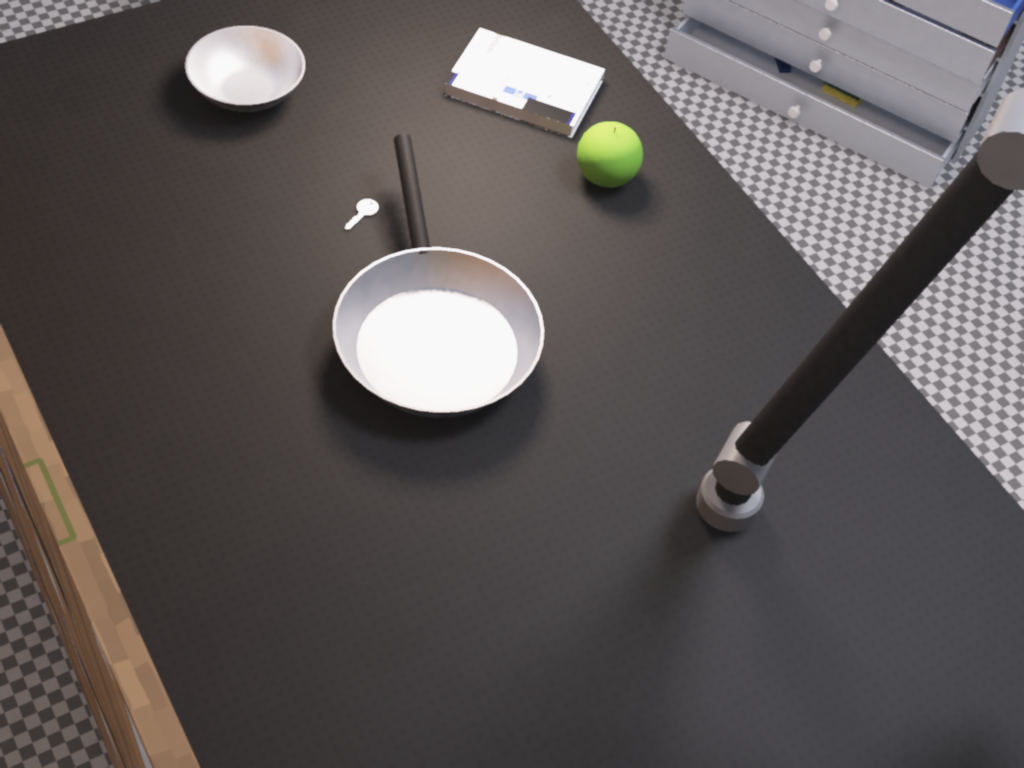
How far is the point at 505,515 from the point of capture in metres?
1.486

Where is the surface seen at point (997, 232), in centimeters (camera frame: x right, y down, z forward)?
(109.4, -34.1, 311.8)

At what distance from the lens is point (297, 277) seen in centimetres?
165.8

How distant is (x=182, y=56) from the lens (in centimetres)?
187.1

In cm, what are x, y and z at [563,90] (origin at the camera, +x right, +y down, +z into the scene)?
(6.9, -39.6, 186.6)

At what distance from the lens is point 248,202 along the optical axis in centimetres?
172.3

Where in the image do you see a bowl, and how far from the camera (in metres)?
(245, 67), 1.861 metres

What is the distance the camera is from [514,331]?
162.9 centimetres

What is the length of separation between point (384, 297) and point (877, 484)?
60.8 cm

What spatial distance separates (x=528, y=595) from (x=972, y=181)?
2.069ft

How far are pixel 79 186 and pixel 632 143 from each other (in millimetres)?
691

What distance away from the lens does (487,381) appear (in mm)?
1585

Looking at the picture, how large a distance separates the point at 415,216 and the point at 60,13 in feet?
6.534

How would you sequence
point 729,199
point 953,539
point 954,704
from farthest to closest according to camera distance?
1. point 729,199
2. point 953,539
3. point 954,704

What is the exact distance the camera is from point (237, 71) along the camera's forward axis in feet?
6.089

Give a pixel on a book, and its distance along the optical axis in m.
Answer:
[524,82], 1.869 m

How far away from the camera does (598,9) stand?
3463 millimetres

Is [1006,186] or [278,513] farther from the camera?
[278,513]

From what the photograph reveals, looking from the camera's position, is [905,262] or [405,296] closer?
[905,262]
